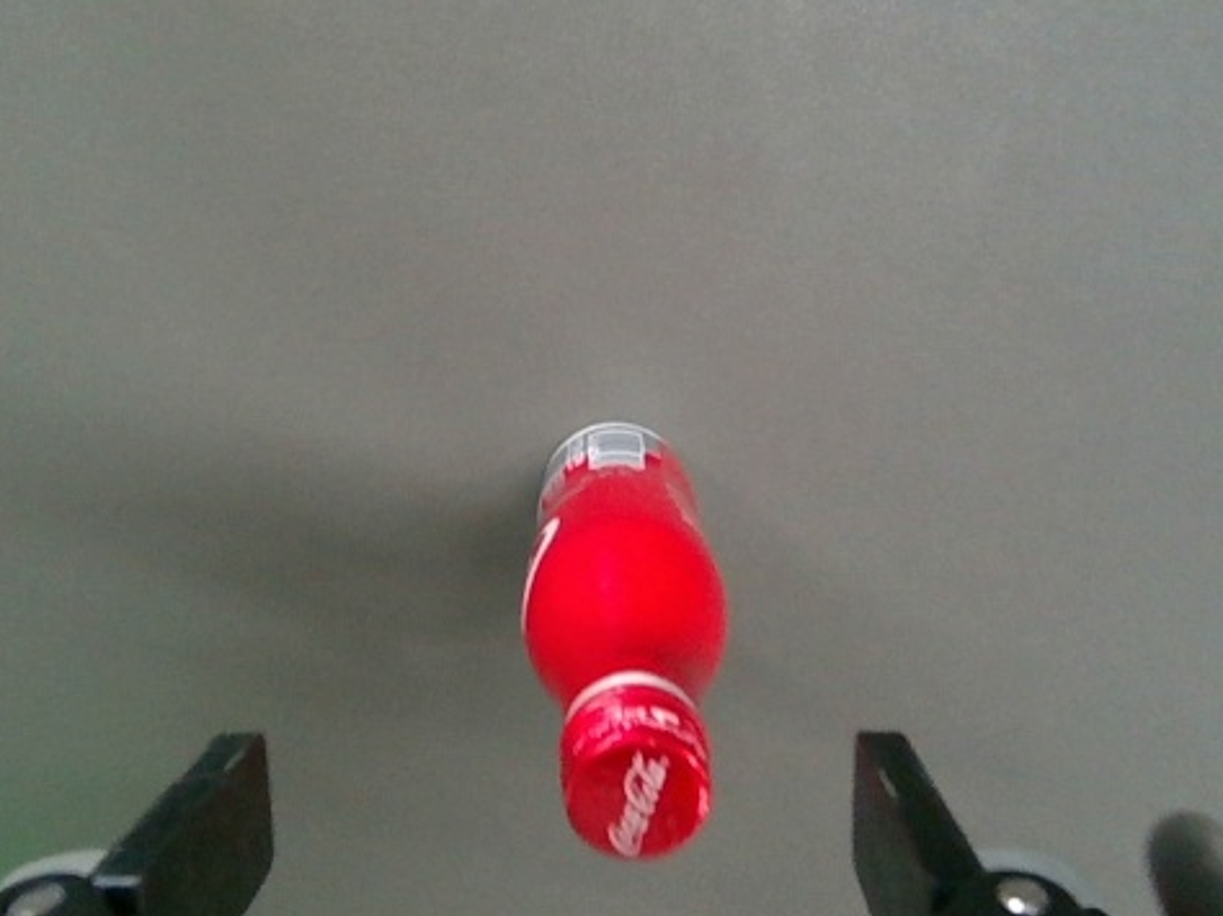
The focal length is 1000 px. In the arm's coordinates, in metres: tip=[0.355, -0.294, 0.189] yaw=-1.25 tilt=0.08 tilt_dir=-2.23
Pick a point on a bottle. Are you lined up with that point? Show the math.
Bottle: at (625, 648)
Where the gripper would land: (554, 630)
Error right in the picture: about 0.014 m
Error up in the picture: about 0.000 m
Picture right, in the arm's axes = (cos(yaw), sin(yaw)) = (cos(-1.25), sin(-1.25)) = (0.315, -0.949)
Picture up, in the arm's axes = (-sin(yaw), cos(yaw)) = (0.949, 0.315)
Move = error right * picture right + error up * picture up = 0.014 * (0.315, -0.949) + 0.000 * (0.949, 0.315) = (0.004, -0.013) m
Target = tip + move = (0.355, -0.294) + (0.004, -0.013) = (0.359, -0.307) m
Distance to move = sqrt(0.004^2 + (-0.013)^2) = 0.014 m
Lined up (within 0.02 m)? 0.014 < 0.02, so yes
